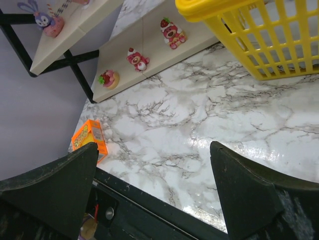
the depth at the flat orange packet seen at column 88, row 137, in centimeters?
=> 60.3 cm
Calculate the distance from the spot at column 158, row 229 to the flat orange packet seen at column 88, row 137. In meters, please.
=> 0.339 m
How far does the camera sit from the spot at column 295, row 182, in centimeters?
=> 7.3 cm
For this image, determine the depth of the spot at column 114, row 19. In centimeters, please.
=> 84.3 cm
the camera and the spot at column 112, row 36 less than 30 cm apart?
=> no
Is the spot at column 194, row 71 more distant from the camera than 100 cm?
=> no
